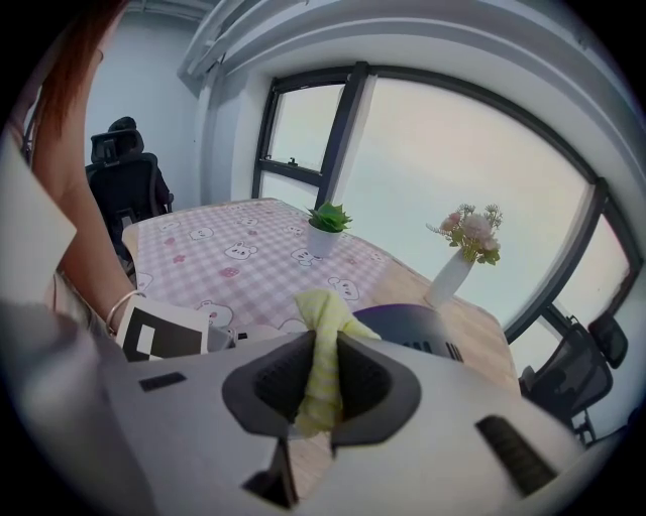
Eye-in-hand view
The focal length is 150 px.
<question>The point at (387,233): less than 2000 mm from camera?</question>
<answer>Yes</answer>
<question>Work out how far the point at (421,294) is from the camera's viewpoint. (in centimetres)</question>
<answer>45.2 cm</answer>
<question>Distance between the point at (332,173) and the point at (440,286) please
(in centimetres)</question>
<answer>94.4 cm</answer>
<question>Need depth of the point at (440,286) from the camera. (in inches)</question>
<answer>15.1 in</answer>
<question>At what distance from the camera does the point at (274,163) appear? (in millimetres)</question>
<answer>1300 mm</answer>
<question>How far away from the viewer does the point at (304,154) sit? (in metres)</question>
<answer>1.139 m</answer>
